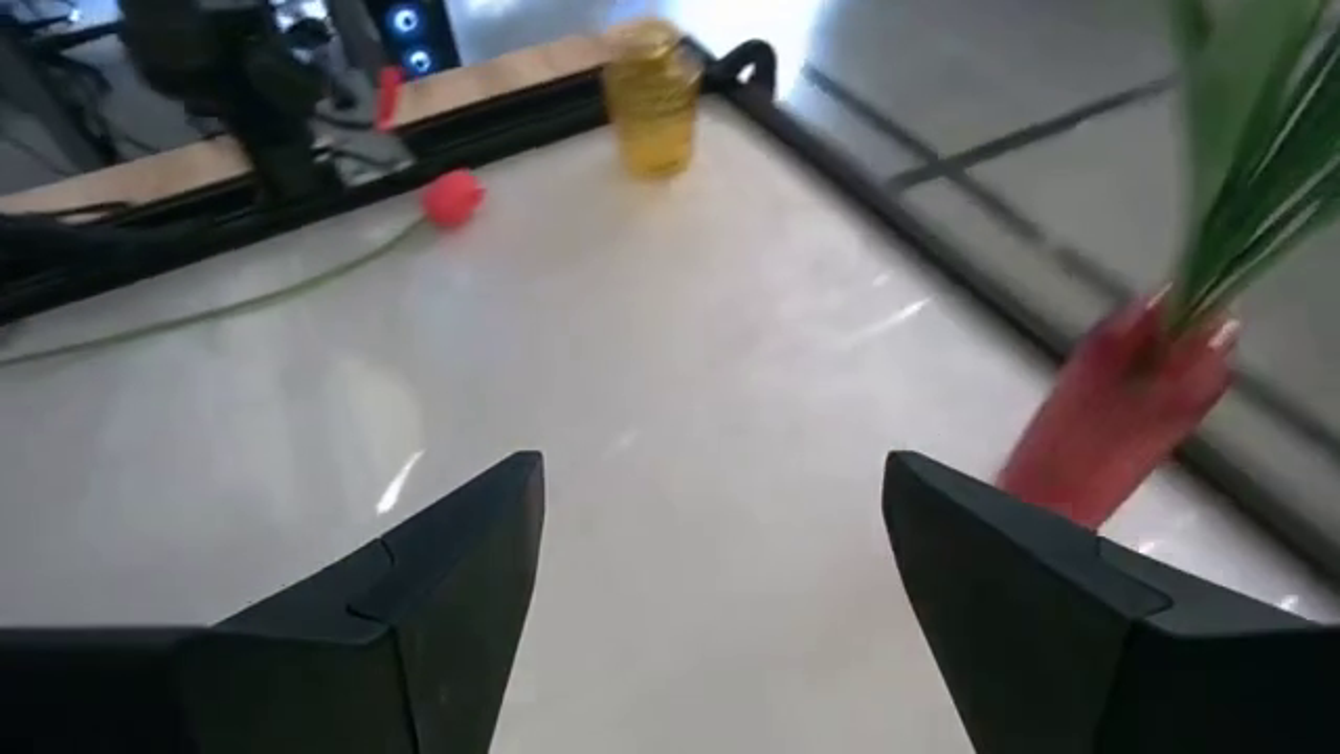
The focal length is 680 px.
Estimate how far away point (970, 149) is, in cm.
202.3
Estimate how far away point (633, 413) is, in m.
0.401
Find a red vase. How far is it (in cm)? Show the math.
Position in the image: (1137, 390)
Opposite edges: (1066, 364), (1174, 449)
Size in pixels = sqrt((1174 - 1066)**2 + (449 - 364)**2) = 137 px
Real size ~ 5.0 cm
Depth = focal length * real size / size in pixels = 680 * 5.0 / 137 = 24.8 cm
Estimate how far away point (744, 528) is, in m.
0.349
